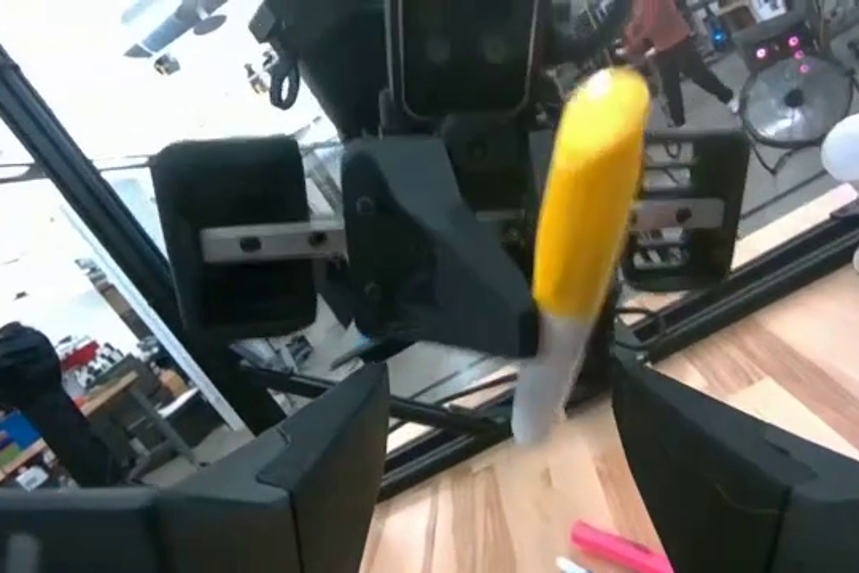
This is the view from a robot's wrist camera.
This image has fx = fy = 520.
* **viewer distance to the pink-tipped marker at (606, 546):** 0.381 meters.
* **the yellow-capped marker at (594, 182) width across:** 0.012 meters.
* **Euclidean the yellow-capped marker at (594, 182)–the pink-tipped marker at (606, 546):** 0.388 meters.
